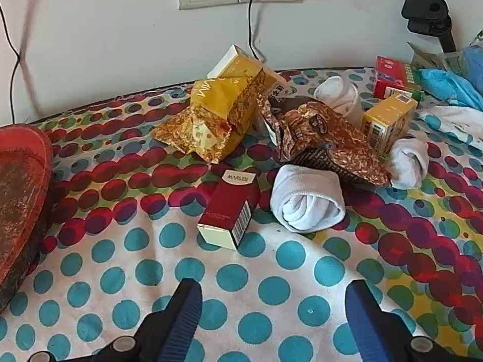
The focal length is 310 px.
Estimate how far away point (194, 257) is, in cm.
24.1
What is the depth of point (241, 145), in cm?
33.4
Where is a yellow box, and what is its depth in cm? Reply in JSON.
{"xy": [388, 120], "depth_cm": 29.1}
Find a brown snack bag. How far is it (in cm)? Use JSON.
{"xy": [327, 142], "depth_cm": 25.6}
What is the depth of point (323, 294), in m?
0.223
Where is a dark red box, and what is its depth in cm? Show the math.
Pixel: (227, 207)
Edges: (213, 244), (247, 172)
Size in pixels = sqrt((247 - 213)**2 + (244 - 172)**2) = 80 px
True size ~ 6.7 cm
Distance from the camera = focal length * true size / size in pixels = 310 * 6.7 / 80 = 26.0 cm
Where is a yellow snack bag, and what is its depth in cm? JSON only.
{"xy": [213, 118], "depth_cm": 29.0}
